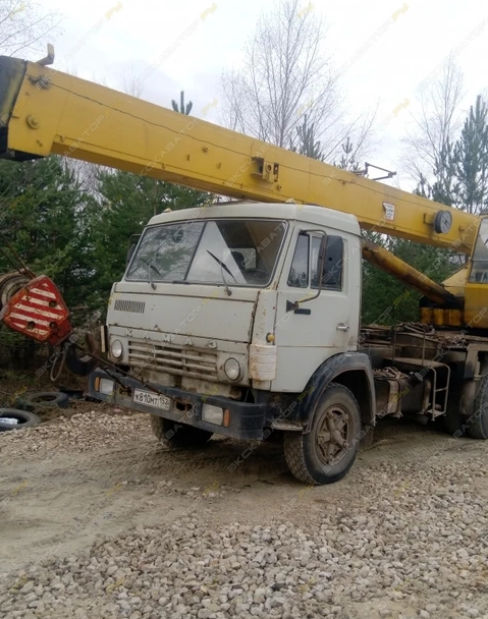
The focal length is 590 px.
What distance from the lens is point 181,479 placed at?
5783 mm

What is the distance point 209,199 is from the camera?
12070 millimetres

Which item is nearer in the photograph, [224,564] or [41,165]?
[224,564]

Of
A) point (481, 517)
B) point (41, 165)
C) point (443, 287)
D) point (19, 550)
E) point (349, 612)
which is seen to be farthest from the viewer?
point (41, 165)

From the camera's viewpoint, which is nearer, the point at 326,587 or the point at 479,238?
the point at 326,587

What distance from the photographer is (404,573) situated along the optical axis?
401 cm

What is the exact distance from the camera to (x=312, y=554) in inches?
166

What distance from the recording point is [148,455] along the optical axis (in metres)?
6.53

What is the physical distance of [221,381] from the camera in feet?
16.8

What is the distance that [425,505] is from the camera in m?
5.30

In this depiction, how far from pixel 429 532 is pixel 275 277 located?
8.01 ft

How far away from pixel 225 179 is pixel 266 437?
2430mm

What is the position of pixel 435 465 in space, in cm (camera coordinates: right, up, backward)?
(216, -177, -659)

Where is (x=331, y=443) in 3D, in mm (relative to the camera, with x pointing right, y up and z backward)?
(854, -1305, -5713)

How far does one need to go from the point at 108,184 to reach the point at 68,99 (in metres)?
8.31

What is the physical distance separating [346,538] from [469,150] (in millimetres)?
15439

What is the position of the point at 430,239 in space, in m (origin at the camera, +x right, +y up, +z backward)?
(2.60, 0.97, -8.22)

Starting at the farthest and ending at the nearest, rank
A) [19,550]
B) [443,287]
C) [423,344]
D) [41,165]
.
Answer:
[41,165], [443,287], [423,344], [19,550]

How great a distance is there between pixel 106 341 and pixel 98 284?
276 inches

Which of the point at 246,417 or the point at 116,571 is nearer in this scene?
the point at 116,571

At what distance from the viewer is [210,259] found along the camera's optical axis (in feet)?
18.2

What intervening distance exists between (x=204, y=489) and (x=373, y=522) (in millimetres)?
1592

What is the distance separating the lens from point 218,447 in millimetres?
6945
